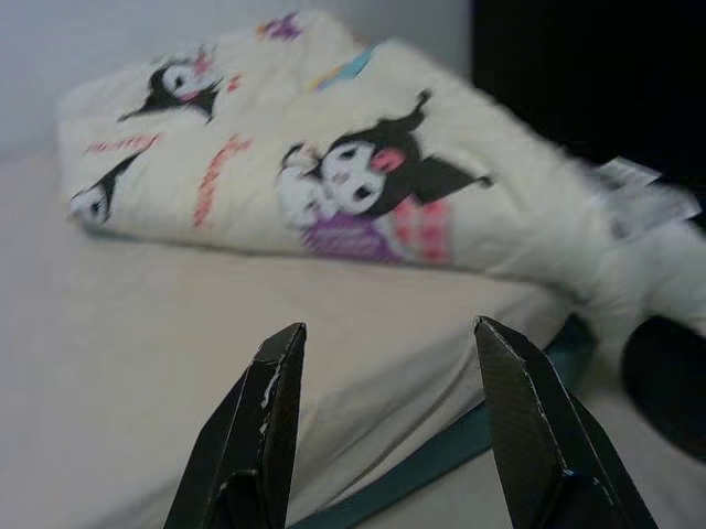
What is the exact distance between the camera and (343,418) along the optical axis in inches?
18.54

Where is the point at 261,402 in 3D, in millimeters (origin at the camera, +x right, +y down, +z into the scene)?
(-17, 24, 79)

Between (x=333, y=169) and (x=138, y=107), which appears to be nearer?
(x=333, y=169)

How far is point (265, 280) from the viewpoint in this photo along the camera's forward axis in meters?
0.57

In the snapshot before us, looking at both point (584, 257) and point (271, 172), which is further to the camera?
point (271, 172)

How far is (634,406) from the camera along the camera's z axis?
83.9 centimetres

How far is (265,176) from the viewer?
22.22 inches

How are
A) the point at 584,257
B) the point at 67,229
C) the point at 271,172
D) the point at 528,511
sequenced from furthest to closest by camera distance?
the point at 67,229 → the point at 271,172 → the point at 584,257 → the point at 528,511

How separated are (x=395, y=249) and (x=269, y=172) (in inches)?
7.42

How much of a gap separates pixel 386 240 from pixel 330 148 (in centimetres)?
14.4

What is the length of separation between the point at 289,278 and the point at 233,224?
0.336 ft

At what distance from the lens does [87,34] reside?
858 millimetres

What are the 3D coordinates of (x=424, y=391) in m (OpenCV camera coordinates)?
(0.073, 0.142, 0.500)

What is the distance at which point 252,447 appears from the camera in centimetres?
7.1

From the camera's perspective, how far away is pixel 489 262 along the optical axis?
1.629ft

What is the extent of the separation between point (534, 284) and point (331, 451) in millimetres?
289

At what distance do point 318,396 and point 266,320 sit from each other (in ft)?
0.39

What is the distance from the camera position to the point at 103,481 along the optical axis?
42.9 centimetres

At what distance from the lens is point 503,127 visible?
513 mm

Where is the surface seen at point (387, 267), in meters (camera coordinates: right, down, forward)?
(0.036, 0.004, 0.546)

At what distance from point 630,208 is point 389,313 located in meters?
0.26

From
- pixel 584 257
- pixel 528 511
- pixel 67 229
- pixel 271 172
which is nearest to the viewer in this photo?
pixel 528 511
